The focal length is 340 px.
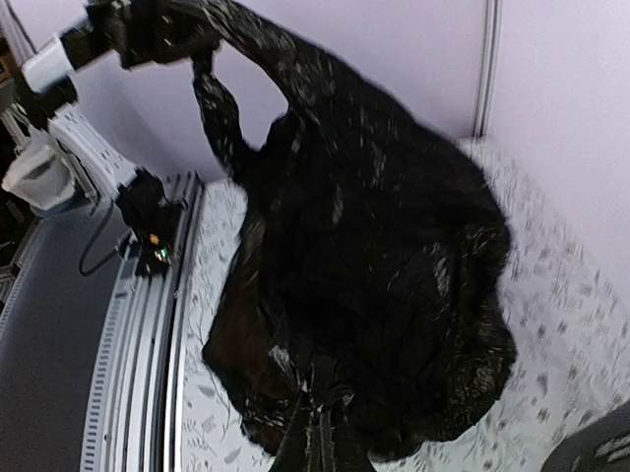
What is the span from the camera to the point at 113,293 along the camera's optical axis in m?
0.55

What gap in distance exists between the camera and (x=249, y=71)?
2.064ft

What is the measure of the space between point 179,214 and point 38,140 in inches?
18.72

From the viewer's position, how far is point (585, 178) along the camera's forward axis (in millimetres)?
453

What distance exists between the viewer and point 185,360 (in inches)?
17.62

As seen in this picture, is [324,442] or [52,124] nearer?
[324,442]

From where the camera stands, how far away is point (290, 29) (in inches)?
22.64

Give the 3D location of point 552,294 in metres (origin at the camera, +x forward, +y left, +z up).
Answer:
(0.438, -0.376, -0.096)

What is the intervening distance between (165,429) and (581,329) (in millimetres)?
622

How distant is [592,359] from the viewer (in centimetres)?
35.0

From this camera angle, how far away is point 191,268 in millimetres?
572

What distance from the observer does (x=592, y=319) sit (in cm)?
39.2

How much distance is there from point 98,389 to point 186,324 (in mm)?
189

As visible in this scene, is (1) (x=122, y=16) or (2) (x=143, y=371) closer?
(1) (x=122, y=16)

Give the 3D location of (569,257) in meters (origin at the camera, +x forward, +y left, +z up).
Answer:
(0.477, -0.447, -0.041)

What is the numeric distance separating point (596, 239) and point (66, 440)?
3.074 feet

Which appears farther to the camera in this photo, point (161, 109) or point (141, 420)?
point (161, 109)

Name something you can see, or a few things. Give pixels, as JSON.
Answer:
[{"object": "bag", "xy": [365, 246]}]
